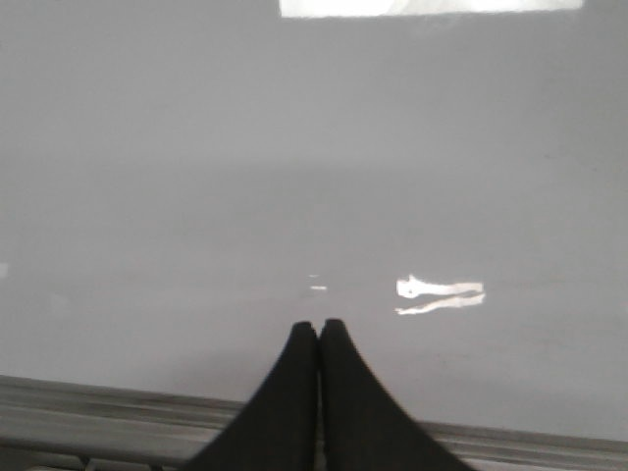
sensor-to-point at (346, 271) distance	15.6 cm.
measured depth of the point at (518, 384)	14.8 cm.
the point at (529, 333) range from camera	14.9 cm.
